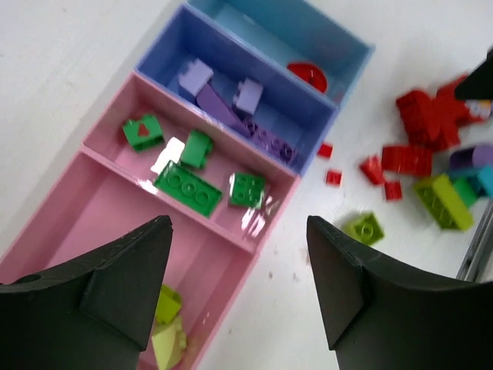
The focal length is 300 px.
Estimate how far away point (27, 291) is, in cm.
5.6
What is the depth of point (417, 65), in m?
0.379
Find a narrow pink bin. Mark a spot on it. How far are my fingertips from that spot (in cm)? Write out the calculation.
Where the fingertips would meet: pixel (236, 222), depth ≈ 14.9 cm
Narrow pink bin: pixel (105, 194), depth ≈ 29.5 cm
Ahead = object depth - fingertip depth = 29.5 - 14.9 = 14.6 cm
Right of the fingertips ≈ -13.5 cm
Down from the fingertips ≈ -1.1 cm
Straight-line distance = sqrt(ahead^2 + right^2 + down^2) = sqrt(14.6^2 + (-13.5)^2 + (-1.1)^2) = 19.9 cm
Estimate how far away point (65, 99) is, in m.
0.298
